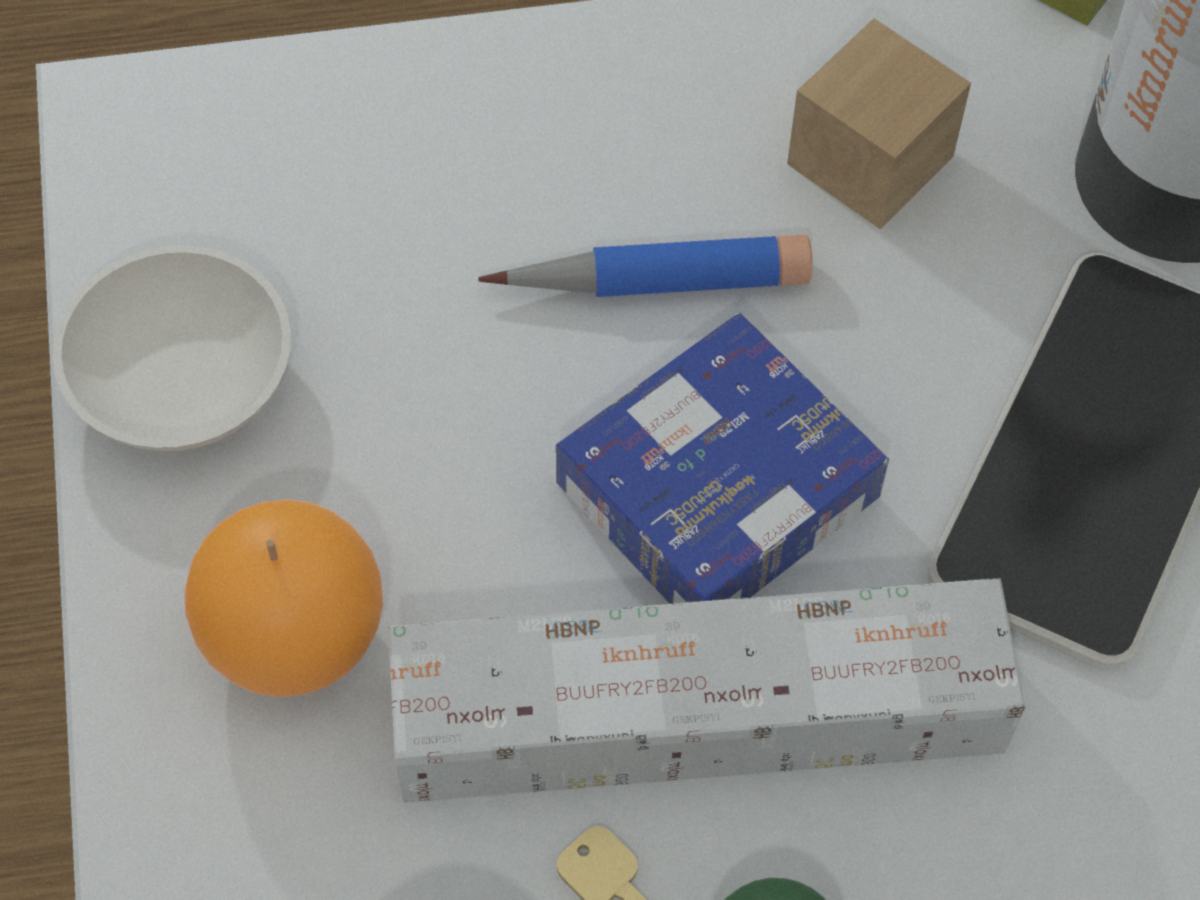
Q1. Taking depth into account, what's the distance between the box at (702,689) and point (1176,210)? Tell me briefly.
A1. Around 10.1 inches, point to point.

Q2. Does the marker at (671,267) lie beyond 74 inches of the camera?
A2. no

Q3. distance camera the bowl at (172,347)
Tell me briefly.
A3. About 32.3 inches from the camera.

